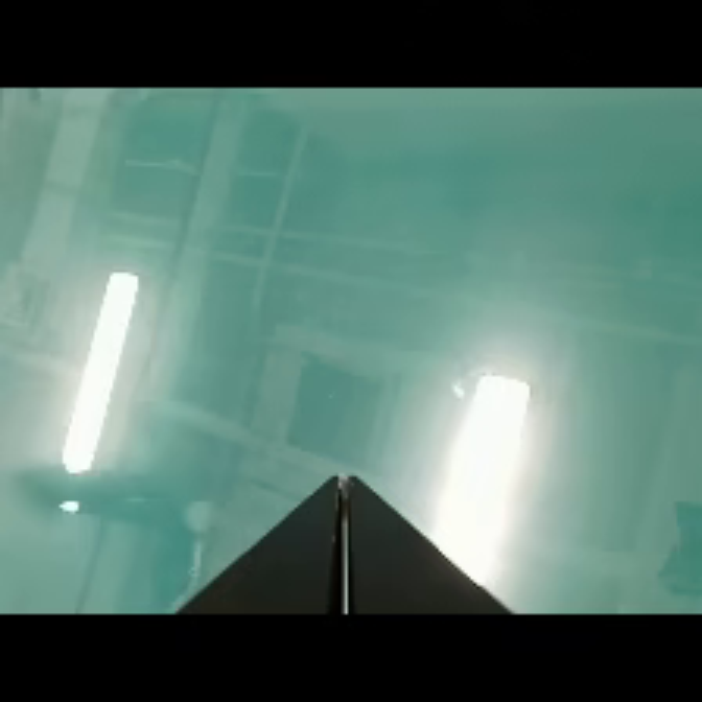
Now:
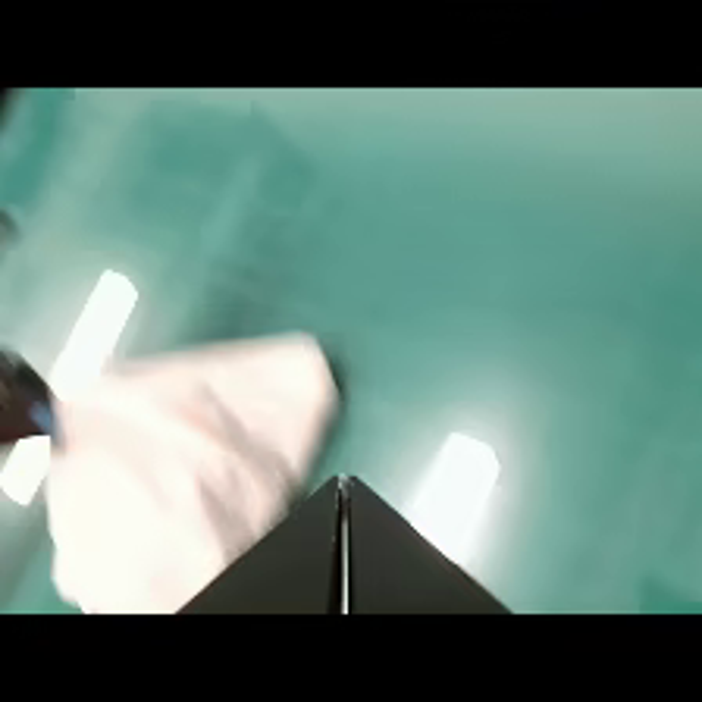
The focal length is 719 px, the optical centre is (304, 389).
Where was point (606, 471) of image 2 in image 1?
[585, 318]
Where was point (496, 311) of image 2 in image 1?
[440, 170]
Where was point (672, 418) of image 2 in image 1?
[651, 242]
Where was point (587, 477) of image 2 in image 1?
[565, 330]
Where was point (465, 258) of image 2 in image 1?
[399, 120]
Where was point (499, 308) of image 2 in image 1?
[443, 166]
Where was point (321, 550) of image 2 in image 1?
on the gripper
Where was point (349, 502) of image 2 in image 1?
on the gripper
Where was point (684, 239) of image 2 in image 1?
out of view
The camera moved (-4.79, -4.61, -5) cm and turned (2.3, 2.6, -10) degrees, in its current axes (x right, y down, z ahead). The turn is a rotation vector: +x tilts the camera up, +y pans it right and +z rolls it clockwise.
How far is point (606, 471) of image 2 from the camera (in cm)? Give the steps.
In image 1: (585, 318)
Lens distortion: small
Corrected for the turn = (585, 318) rotated by (-2.3, -2.6, 10) degrees = (553, 394)
Shift in y = 394 − 471 = -77 px
Pixels from centre = 394 − 389 = 5 px
Depth = (focal length × move down − pixels from centre × move ahead) ÷ shift = (719 × (-4.61) − 5 × (-5)) ÷ (-77) = (-3314.59 − (-25)) ÷ (-77) = -3289.59 ÷ (-77) = 42.7 cm
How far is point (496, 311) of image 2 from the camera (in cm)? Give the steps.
In image 1: (440, 170)
Lens distortion: small
Corrected for the turn = (440, 170) rotated by (-2.3, -2.6, 10) degrees = (438, 226)
Shift in y = 226 − 311 = -85 px
Pixels from centre = 226 − 389 = -163 px
Depth = (focal length × move down − pixels from centre × move ahead) ÷ shift = (719 × (-4.61) − (-163) × (-5)) ÷ (-85) = (-3314.59 − 815) ÷ (-85) = -4129.59 ÷ (-85) = 48.6 cm
